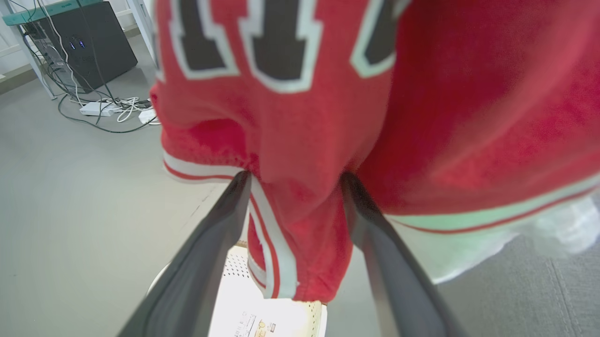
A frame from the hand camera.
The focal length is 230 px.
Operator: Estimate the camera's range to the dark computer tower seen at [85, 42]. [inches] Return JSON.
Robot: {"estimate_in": 53.2}
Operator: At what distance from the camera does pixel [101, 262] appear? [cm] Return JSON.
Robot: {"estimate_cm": 60.1}
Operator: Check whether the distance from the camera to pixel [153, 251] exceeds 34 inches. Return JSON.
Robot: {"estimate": false}
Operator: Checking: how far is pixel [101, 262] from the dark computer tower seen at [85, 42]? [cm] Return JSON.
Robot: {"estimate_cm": 151.3}
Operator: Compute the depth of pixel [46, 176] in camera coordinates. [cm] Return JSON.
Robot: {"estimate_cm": 87.9}
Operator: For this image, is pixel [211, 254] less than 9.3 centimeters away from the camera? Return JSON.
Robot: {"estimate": true}
